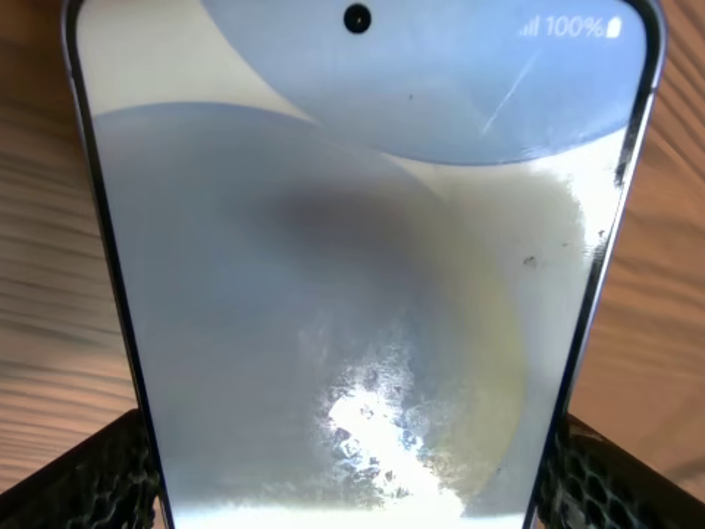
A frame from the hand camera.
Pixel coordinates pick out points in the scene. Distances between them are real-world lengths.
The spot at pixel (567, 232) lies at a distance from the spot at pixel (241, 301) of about 50 mm.
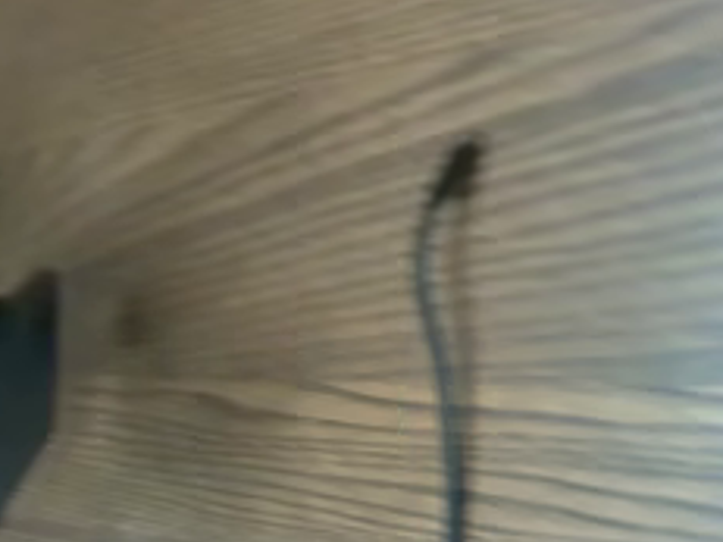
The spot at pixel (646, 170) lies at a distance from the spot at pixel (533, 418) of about 92 mm.
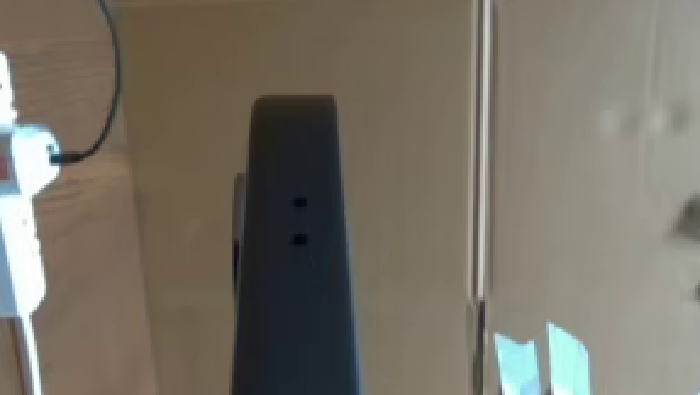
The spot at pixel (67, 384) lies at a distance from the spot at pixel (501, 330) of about 551 mm.
